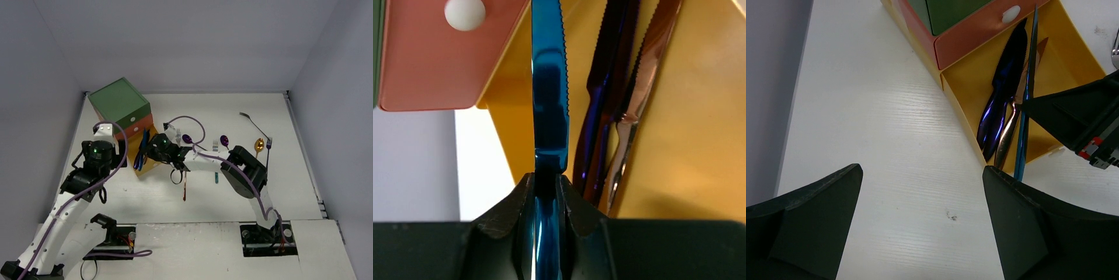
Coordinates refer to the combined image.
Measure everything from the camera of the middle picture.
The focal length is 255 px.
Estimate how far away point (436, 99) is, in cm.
19.2
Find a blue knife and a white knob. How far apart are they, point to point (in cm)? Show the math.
Blue knife: pixel (548, 88), depth ≈ 13.5 cm
White knob: pixel (465, 11), depth ≈ 13.4 cm
Difference in the image plane ≈ 6.1 cm
Depth difference = 13.5 - 13.4 = 0.1 cm
Straight-line distance = √(difference in the image plane² + depth difference²) = √(6.1² + 0.1²) = 6.1 cm
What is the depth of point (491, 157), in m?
0.373
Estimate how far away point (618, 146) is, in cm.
19.9
